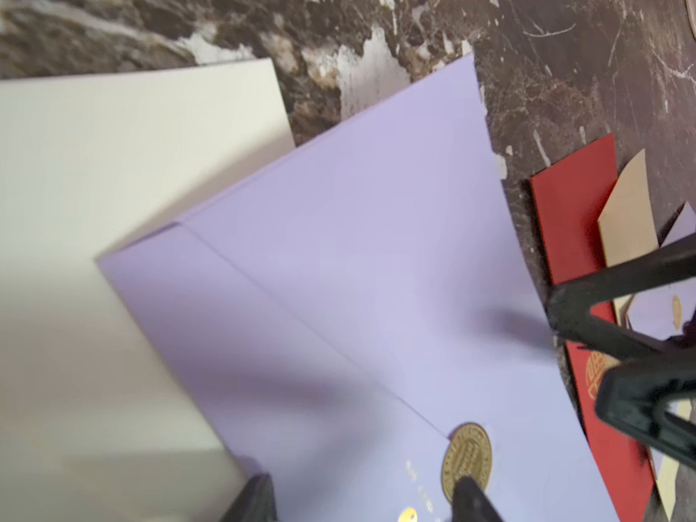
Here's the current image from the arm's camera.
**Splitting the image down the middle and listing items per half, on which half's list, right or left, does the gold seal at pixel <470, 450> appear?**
Right.

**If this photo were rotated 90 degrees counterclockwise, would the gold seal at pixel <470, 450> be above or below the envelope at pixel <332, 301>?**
Above.

